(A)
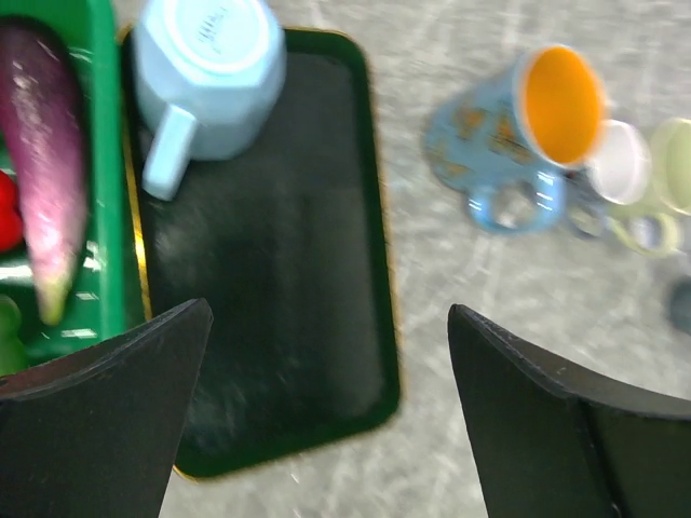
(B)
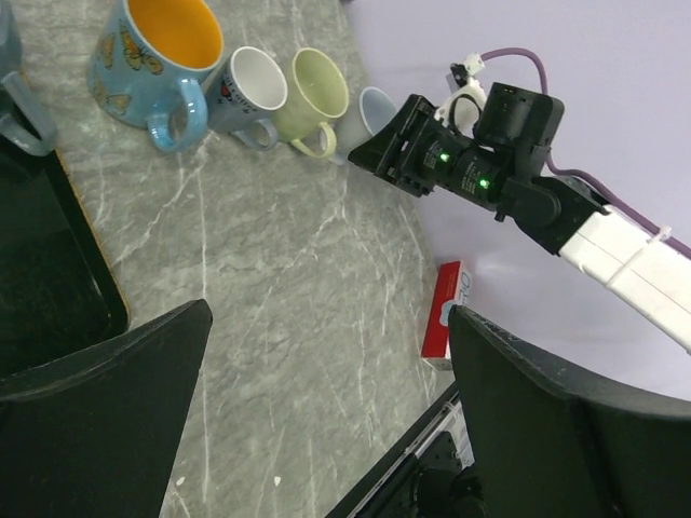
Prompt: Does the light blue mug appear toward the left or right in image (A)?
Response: right

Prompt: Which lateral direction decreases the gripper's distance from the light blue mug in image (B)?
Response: left

